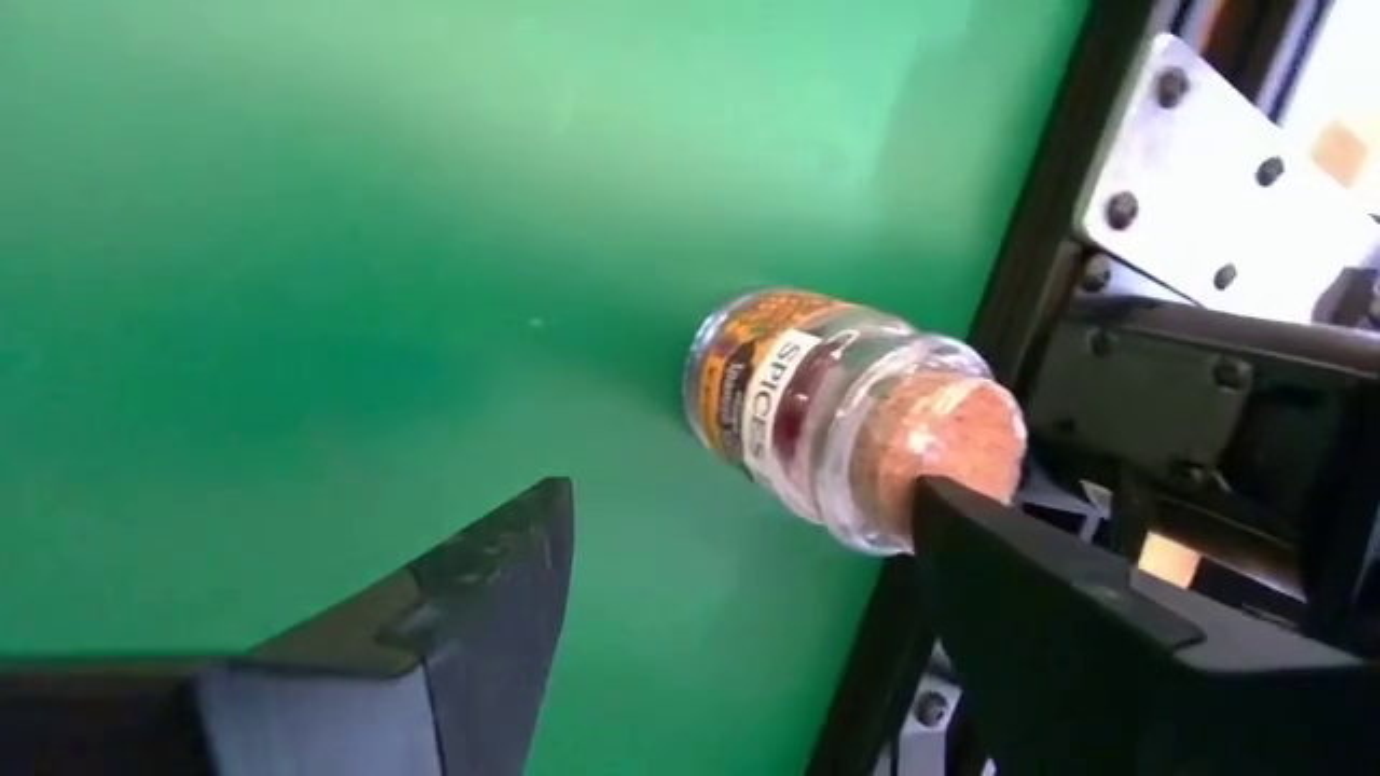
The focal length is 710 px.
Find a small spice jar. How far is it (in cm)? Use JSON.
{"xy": [829, 408], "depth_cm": 11.2}
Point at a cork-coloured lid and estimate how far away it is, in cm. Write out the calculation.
Position in the image: (949, 442)
Edge pixels: (851, 484), (1019, 411)
Apparent size = √((1019 − 851)² + (484 − 411)²) = 183 px
Physical size ≈ 2.9 cm
Depth = focal length × physical size / apparent size = 710 × 2.9 / 183 = 11.3 cm
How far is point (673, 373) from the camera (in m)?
0.150
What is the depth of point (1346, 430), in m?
0.126
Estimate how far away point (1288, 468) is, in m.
0.132
